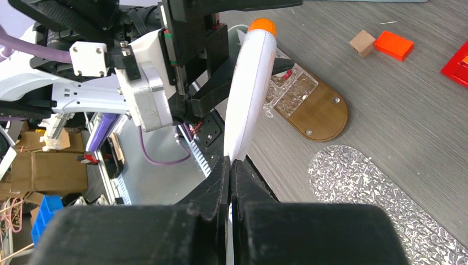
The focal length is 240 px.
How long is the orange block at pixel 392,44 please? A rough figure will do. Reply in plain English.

close to 5 cm

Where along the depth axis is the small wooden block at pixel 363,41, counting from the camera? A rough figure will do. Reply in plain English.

Somewhere near 41 cm.

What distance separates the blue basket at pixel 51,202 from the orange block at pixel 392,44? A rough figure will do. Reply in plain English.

It's about 265 cm.

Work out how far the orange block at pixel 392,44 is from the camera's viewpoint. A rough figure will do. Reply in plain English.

Close to 39 cm.

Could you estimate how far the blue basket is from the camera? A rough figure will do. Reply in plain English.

Its depth is about 209 cm.

